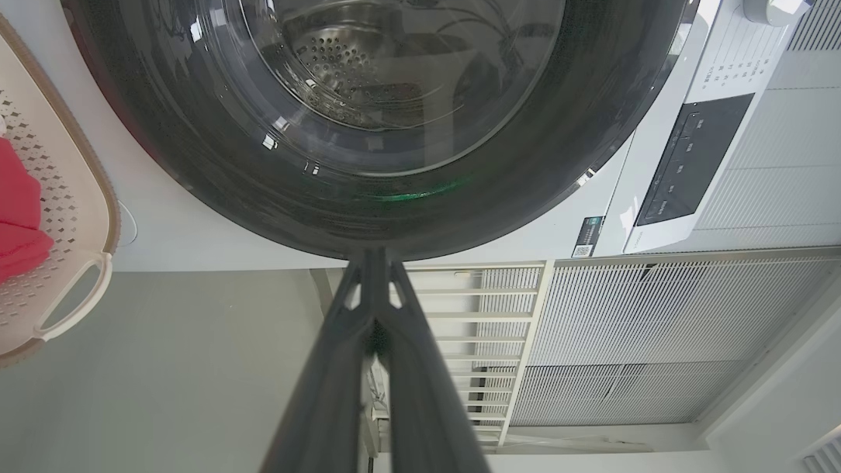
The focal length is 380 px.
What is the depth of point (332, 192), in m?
0.403
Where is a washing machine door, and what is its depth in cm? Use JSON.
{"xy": [188, 121], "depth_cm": 35.2}
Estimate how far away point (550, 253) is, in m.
0.479
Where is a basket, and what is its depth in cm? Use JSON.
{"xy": [88, 182], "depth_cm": 41.7}
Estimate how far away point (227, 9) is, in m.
0.344
